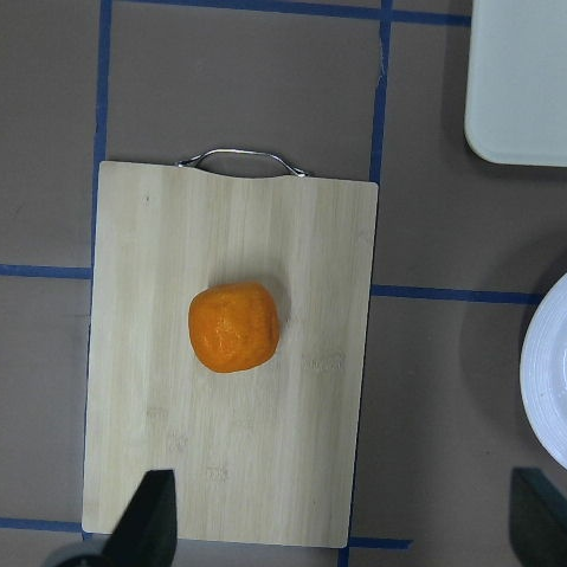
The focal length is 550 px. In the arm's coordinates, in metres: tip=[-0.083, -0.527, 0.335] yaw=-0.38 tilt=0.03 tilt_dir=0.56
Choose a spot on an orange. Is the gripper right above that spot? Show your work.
Orange: at (234, 328)
Where the gripper would land: (303, 320)
Gap right in the image: about -0.055 m
Gap up in the image: about 0.005 m
Image right, in the arm's axes = (cos(yaw), sin(yaw)) = (cos(-0.38), sin(-0.38)) = (0.929, -0.371)
Image up, in the arm's axes = (-sin(yaw), cos(yaw)) = (0.371, 0.929)
Move = gap right * image right + gap up * image up = -0.055 * (0.929, -0.371) + 0.005 * (0.371, 0.929) = (-0.049, 0.025) m
Goal = tip + move = (-0.083, -0.527) + (-0.049, 0.025) = (-0.132, -0.502) m
Length of the move = sqrt((-0.049)^2 + 0.025^2) = 0.055 m
Lined up (within 0.02 m)? 0.055 >= 0.02, so no
